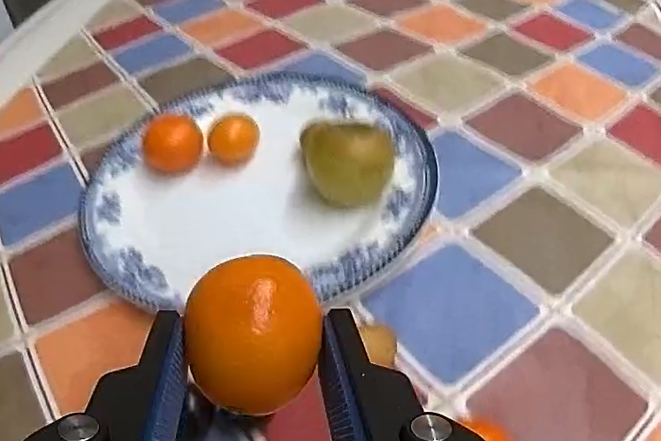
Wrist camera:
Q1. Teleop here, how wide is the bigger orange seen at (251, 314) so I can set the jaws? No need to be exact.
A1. around 3 cm

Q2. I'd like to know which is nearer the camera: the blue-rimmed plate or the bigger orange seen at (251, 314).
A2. the bigger orange

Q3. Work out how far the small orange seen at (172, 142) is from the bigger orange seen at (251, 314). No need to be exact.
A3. around 24 cm

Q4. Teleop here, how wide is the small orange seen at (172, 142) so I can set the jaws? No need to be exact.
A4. around 4 cm

